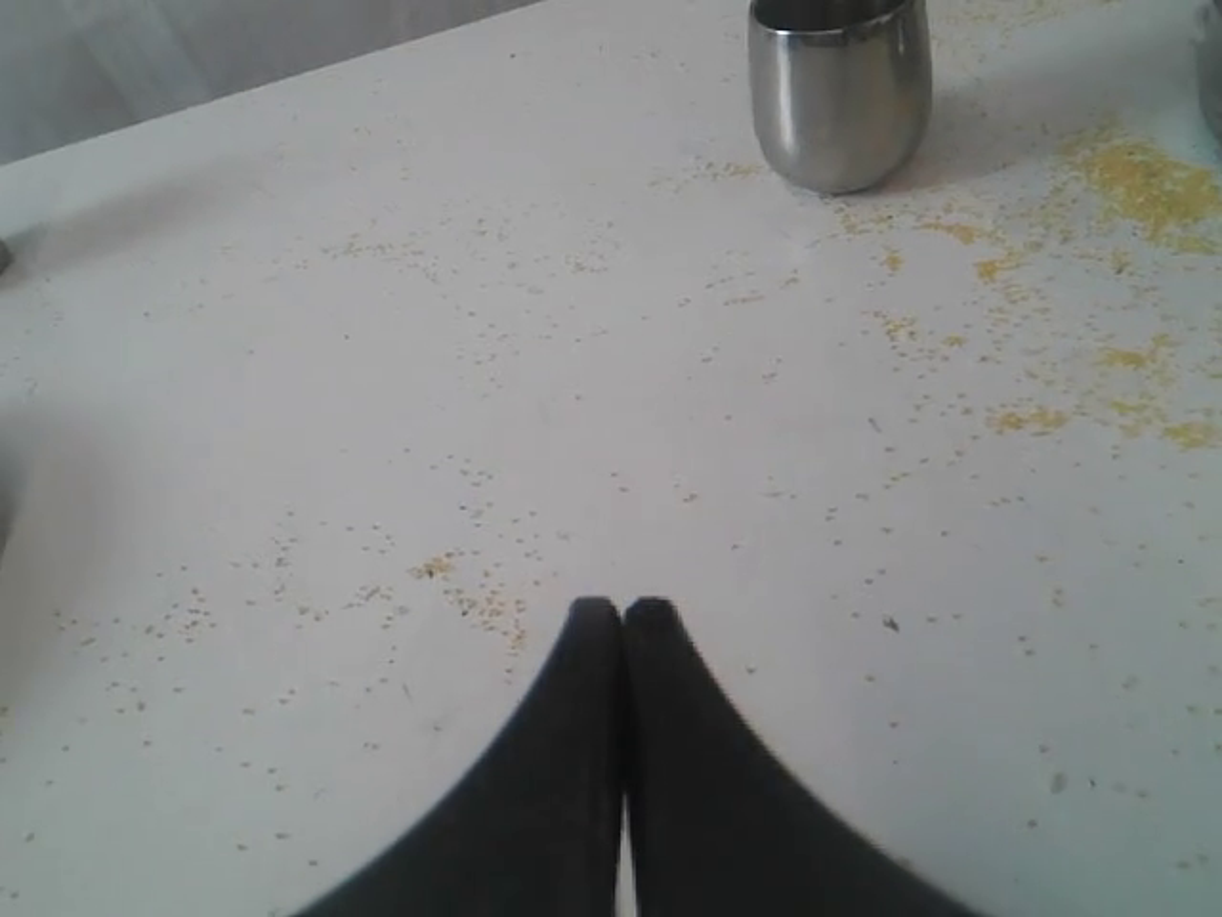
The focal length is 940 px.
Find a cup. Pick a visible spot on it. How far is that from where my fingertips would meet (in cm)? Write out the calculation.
Where the fingertips would meet: pixel (621, 667), depth ~ 12.0 cm
Cup: pixel (842, 71), depth ~ 35.8 cm
Ahead = object depth - fingertip depth = 35.8 - 12.0 = 23.8 cm
Right of the fingertips ~ 8.7 cm
Down from the fingertips ~ -16.2 cm
Total distance = sqrt(ahead**2 + right**2 + down**2) = sqrt(23.8**2 + 8.7**2 + (-16.2)**2) = 30.1 cm
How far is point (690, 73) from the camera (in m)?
0.53
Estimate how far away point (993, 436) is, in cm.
29.4
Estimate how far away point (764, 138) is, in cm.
40.1
